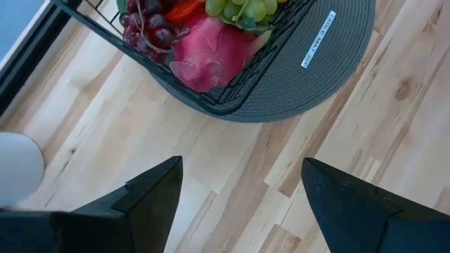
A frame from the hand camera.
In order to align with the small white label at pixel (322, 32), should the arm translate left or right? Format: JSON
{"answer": "right"}

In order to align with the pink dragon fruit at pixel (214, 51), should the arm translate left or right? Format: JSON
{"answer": "left"}

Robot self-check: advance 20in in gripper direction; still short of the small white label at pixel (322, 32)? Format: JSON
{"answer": false}

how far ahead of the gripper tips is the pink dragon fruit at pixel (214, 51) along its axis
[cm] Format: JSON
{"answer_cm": 15.9}

